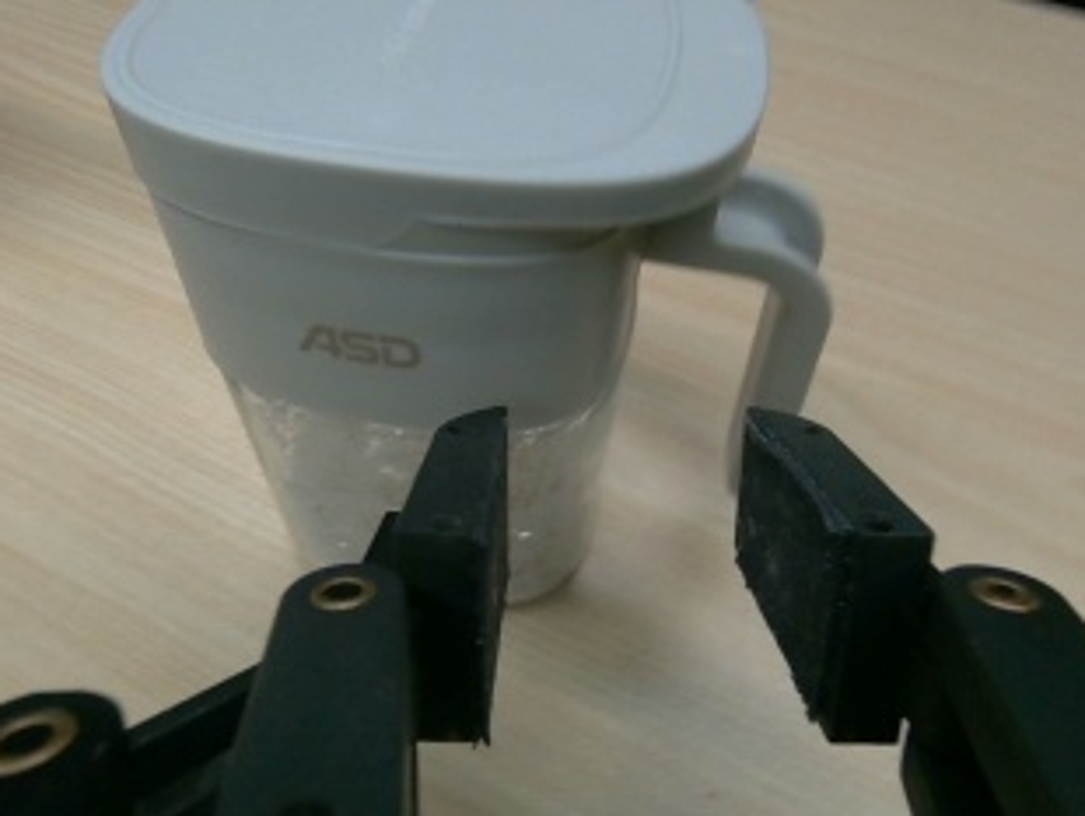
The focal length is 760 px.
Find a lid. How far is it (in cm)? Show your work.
Position in the image: (463, 113)
Opposite edges: (117, 113), (757, 113)
Size in the image = 757 - 117 = 640 px
Real size ≈ 8.4 cm
Depth = focal length · real size / size in the image = 760 · 8.4 / 640 = 10.0 cm
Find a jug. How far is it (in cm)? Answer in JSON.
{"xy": [421, 166], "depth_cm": 9.3}
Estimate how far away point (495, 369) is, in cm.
11.4
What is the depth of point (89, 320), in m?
0.221
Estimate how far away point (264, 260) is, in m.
0.105
